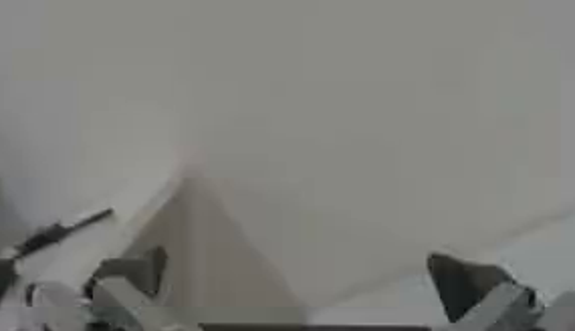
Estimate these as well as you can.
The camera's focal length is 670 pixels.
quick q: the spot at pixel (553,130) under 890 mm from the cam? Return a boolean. True
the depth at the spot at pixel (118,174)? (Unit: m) Around 0.736 m.
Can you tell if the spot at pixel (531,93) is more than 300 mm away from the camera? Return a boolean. True
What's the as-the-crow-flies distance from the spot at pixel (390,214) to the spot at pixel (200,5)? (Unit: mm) I'd say 288 mm.
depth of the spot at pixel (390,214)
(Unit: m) Roughly 0.697 m.
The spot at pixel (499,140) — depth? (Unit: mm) 650 mm from the camera.
